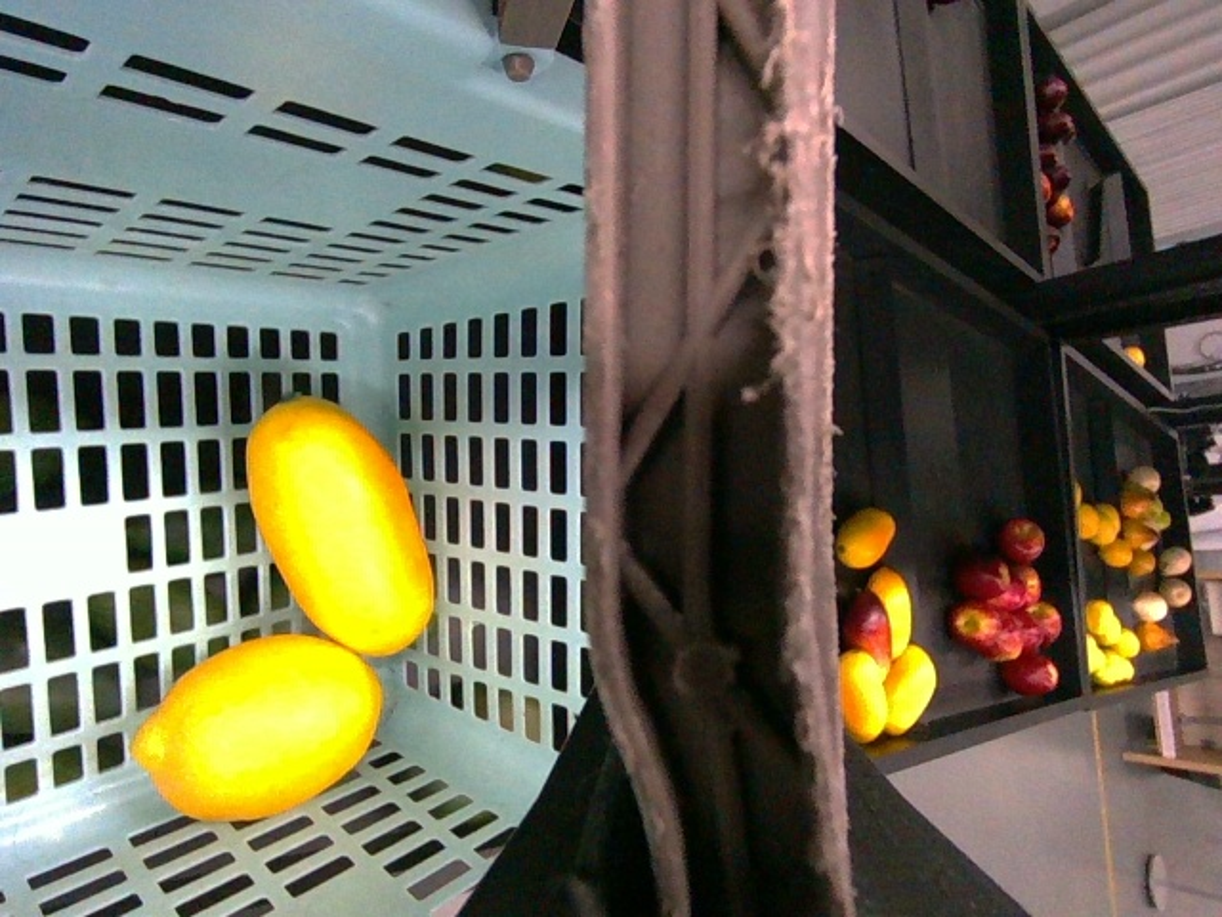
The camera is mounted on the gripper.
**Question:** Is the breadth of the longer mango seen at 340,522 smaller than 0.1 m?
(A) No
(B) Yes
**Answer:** B

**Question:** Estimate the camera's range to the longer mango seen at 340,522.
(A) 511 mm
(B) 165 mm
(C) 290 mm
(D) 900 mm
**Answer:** C

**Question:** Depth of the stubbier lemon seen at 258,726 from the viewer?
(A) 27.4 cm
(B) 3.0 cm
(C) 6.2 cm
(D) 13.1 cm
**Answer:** A

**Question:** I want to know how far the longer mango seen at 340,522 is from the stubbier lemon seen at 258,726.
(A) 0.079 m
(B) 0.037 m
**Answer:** A

